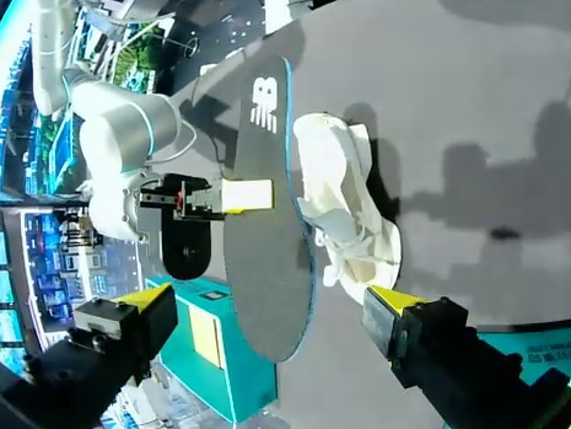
camera-to-pixel (388,89) distance ... 35.9 centimetres
deeper of pixel (278,134) and pixel (392,349) ... pixel (278,134)
depth at pixel (260,307) ... 20.0 centimetres
nearer the camera, pixel (160,58) or pixel (132,263) ... pixel (160,58)
distance camera to pixel (483,162) ... 27.9 centimetres
